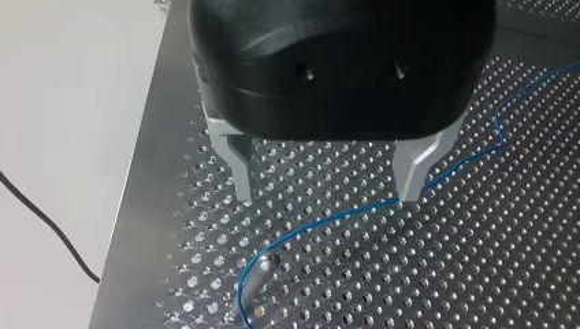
> The spot at x=274, y=159 is how far from the camera?
17 in
> The spot at x=190, y=143 to the spot at x=292, y=226, how far?
5 in
> How far does the camera sit from the spot at x=292, y=226?
16 in
> I want to know how far the spot at x=536, y=239 is from the camera.
18 in
> From this vantage point, how far off is the spot at x=190, y=143?
17 in
> Quick one: how much further out is the spot at x=520, y=133 than the spot at x=151, y=217?
6 in
> Looking at this photo, what's the depth of the spot at x=231, y=218?
16 in
